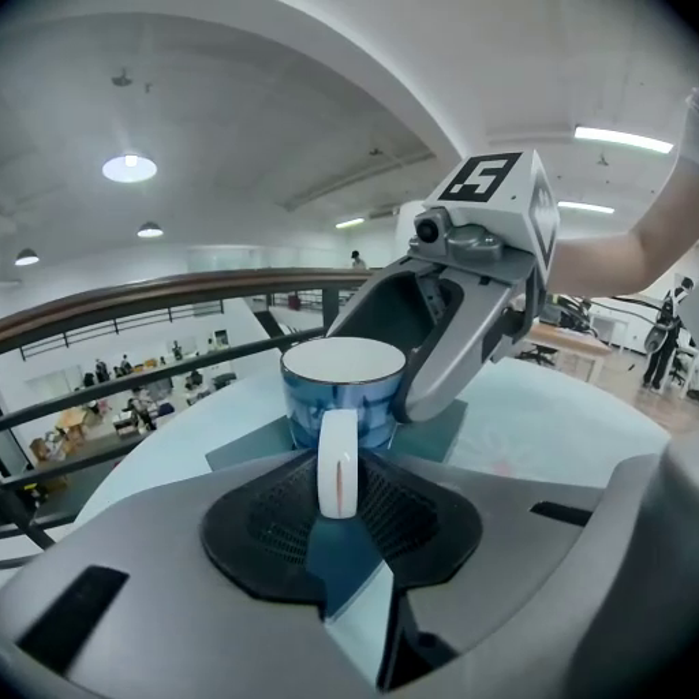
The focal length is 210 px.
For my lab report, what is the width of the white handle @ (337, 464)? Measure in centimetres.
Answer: 1.7 centimetres
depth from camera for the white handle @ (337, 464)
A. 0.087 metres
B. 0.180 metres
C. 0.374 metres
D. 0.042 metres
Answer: A
